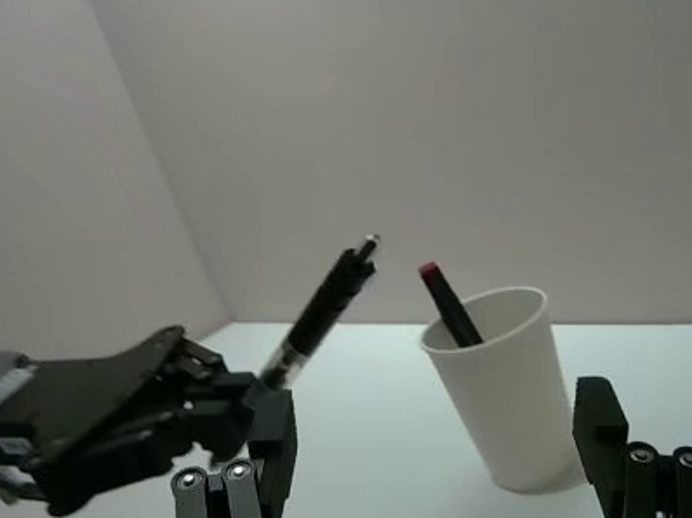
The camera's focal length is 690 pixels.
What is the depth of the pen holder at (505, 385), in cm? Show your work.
Physical size ≈ 13.1 cm
Opposite edges: (471, 298), (565, 473)
Size in the image = √((565 - 471)² + (473 - 298)²) = 199 px
Distance = focal length · physical size / size in the image = 690 · 13.1 / 199 = 45.4 cm
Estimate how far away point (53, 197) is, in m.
0.918
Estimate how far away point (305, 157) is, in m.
0.818
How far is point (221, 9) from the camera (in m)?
0.806
